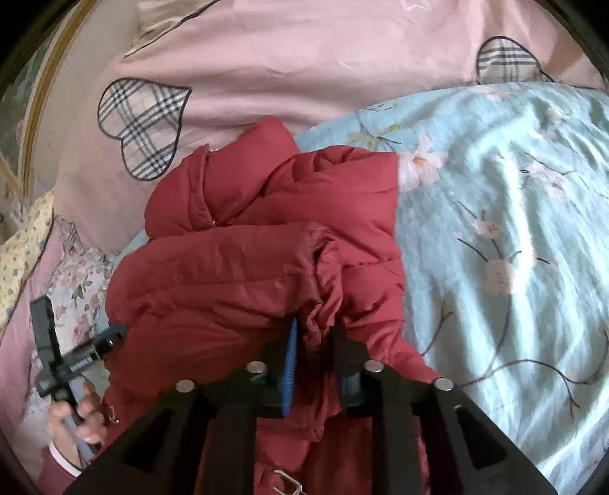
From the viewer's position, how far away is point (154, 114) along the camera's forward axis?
0.247 metres

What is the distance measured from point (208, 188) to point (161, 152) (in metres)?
0.160

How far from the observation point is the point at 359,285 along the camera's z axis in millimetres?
134

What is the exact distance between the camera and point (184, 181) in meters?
0.279

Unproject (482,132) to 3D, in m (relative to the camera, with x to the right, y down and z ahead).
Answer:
(0.185, -0.137, 0.170)

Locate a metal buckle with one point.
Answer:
[286,479]

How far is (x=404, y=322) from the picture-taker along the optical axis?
0.152 m

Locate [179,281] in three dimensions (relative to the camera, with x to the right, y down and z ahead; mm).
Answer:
(-93, 15, 150)

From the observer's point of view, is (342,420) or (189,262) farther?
(189,262)

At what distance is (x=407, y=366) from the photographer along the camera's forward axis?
0.364 feet

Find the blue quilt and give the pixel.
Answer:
[513,248]

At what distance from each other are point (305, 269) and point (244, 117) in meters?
0.276

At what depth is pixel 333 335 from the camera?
10.3 cm

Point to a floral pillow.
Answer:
[72,274]

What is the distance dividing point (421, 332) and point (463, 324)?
30 mm

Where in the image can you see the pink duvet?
[304,57]

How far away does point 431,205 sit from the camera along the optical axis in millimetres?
183

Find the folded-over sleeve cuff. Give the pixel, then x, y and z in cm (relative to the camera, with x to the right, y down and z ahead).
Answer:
[324,266], at (0.8, 0.3, 12.4)

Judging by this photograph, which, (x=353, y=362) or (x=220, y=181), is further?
(x=220, y=181)

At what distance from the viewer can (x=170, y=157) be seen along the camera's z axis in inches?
12.32

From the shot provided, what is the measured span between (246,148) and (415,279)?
0.223 metres

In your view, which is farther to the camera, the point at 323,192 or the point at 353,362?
the point at 323,192
